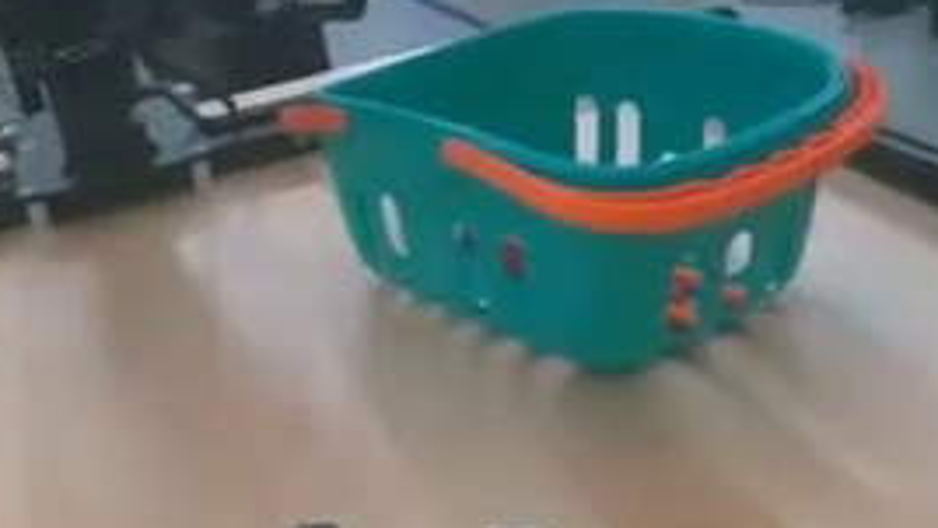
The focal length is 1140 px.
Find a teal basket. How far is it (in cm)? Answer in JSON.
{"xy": [502, 204], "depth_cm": 42.2}
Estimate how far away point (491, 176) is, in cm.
41.2
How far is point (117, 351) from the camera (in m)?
0.549
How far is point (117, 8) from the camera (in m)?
0.482
